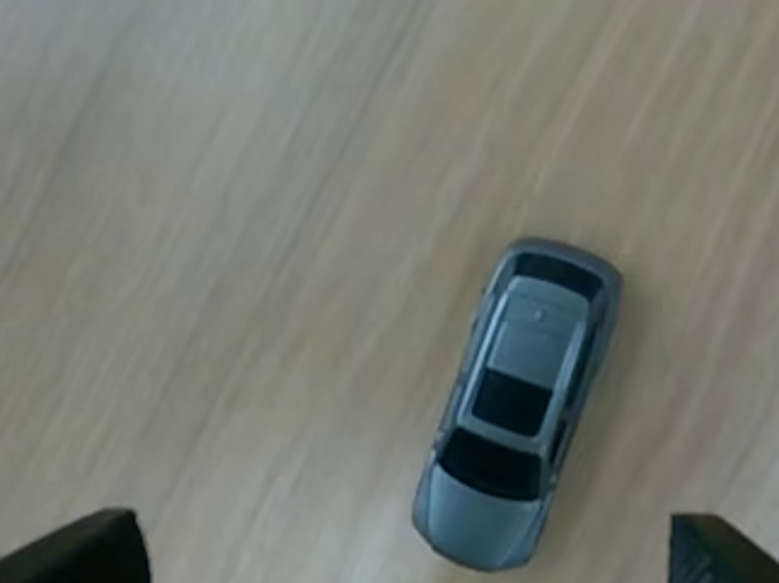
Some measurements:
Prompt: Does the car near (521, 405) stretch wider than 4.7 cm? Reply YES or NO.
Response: NO

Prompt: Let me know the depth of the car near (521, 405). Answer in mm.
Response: ~181 mm

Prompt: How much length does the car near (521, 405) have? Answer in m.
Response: ~0.067 m

